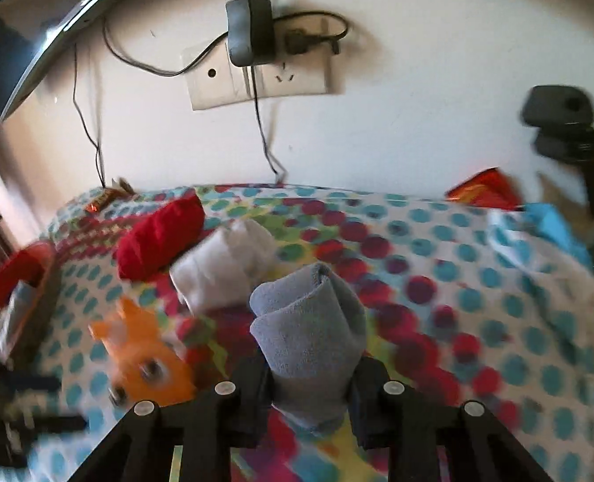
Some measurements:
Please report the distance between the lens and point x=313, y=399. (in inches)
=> 3.3 in
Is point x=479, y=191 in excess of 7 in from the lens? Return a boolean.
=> True
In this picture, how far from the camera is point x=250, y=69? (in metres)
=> 0.244 m
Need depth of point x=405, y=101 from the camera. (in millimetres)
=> 230 mm
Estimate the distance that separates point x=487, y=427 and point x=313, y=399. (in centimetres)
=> 5.9 cm
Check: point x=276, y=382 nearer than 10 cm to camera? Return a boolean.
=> True
